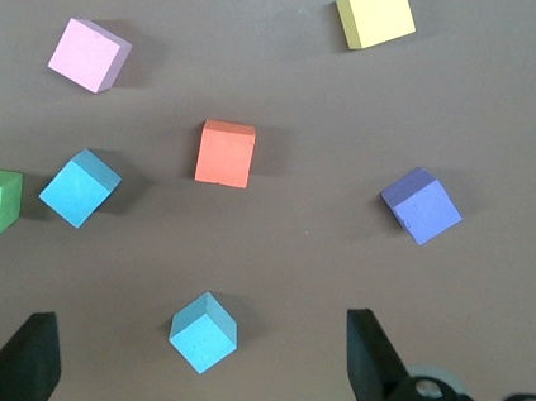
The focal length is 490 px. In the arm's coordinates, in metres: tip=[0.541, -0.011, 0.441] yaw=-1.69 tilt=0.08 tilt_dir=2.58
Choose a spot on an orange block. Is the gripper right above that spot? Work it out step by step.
Orange block: at (226, 148)
Where the gripper would land: (235, 121)
Error right in the picture ≈ -0.009 m
Error up in the picture ≈ -0.023 m
Picture right, in the arm's axes = (cos(yaw), sin(yaw)) = (cos(-1.69), sin(-1.69)) = (-0.119, -0.993)
Picture up, in the arm's axes = (-sin(yaw), cos(yaw)) = (0.993, -0.119)
Move = error right · picture right + error up · picture up = -0.009 · (-0.119, -0.993) + (-0.023) · (0.993, -0.119) = (-0.022, 0.012) m
New position = tip + move = (0.541, -0.011) + (-0.022, 0.012) = (0.519, 0.001) m
Length of the move = √((-0.022)² + 0.012²) = 0.025 m
Lined up (within 0.02 m)? 0.025 ≥ 0.02, so no
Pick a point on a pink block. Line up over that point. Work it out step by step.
Pink block: at (90, 55)
Where the gripper would land: (235, 121)
Error right in the picture ≈ -0.154 m
Error up in the picture ≈ 0.081 m
Picture right, in the arm's axes = (cos(yaw), sin(yaw)) = (cos(-1.69), sin(-1.69)) = (-0.119, -0.993)
Picture up, in the arm's axes = (-sin(yaw), cos(yaw)) = (0.993, -0.119)
Move = error right · picture right + error up · picture up = -0.154 · (-0.119, -0.993) + 0.081 · (0.993, -0.119) = (0.099, 0.143) m
New position = tip + move = (0.541, -0.011) + (0.099, 0.143) = (0.640, 0.132) m
Length of the move = √(0.099² + 0.143²) = 0.174 m
Lined up already (within 0.02 m)? 0.174 ≥ 0.02, so no
